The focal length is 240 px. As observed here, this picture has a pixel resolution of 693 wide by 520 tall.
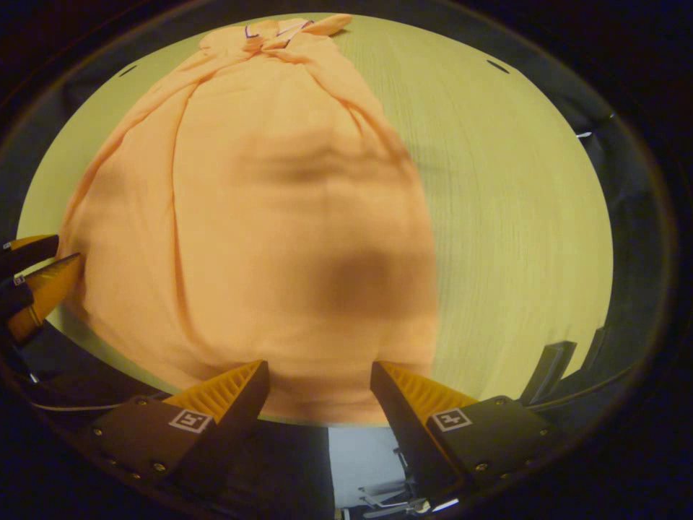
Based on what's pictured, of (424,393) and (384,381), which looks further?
(384,381)

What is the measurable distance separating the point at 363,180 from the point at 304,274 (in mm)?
69

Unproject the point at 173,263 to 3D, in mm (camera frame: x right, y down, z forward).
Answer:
(-104, 2, 111)

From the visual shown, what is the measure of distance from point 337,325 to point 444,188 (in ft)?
0.384

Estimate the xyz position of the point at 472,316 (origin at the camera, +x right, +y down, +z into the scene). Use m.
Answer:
(0.084, 0.041, 0.133)

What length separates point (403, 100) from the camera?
0.142 metres

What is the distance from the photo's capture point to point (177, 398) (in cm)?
7.0

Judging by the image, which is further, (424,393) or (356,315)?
(356,315)

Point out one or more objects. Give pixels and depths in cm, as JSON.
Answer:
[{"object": "shirt", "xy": [263, 231], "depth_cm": 12.0}]

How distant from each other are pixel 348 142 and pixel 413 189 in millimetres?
51

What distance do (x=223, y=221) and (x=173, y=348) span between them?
4.03 inches

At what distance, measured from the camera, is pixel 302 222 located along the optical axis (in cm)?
12.2

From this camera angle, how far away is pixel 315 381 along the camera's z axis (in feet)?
0.399

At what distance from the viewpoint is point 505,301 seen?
0.135m

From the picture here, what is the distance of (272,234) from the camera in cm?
12.1

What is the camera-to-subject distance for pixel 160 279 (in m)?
0.108

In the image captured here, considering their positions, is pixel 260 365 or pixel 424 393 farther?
pixel 260 365

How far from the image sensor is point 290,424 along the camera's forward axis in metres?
0.125
